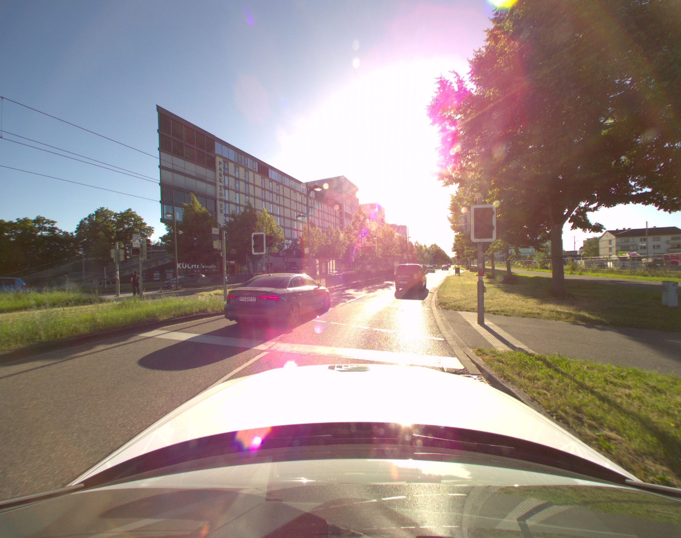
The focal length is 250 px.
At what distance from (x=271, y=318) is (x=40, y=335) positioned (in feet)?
14.1

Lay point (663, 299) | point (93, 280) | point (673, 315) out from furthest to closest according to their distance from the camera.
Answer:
1. point (93, 280)
2. point (663, 299)
3. point (673, 315)

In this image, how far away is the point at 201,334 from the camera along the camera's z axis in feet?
19.2

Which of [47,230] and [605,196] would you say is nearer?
[605,196]

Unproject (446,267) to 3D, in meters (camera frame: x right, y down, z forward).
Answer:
(28.36, -0.06, 71.37)

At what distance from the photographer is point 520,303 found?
9.76m

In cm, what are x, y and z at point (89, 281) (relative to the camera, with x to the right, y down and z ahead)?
(-3485, 190, 3467)

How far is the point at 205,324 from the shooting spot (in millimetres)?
6910

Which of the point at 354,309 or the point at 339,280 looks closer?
the point at 354,309

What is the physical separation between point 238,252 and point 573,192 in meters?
40.4

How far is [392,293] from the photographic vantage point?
15277 mm

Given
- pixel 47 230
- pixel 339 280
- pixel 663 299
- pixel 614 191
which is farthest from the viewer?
pixel 47 230

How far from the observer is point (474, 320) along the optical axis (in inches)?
285

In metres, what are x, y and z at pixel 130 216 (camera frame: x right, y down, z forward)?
(-53.00, -12.31, 62.89)

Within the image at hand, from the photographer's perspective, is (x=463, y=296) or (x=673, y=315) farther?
(x=463, y=296)

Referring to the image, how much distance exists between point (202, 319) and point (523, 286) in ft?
60.9

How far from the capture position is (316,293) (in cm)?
826

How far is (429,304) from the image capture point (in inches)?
421

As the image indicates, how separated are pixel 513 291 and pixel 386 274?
17.9 meters

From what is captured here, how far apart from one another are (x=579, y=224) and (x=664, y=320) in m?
6.45

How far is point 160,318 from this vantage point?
22.4 feet

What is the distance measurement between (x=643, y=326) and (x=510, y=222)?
9.94 metres

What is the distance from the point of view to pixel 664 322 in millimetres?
6198
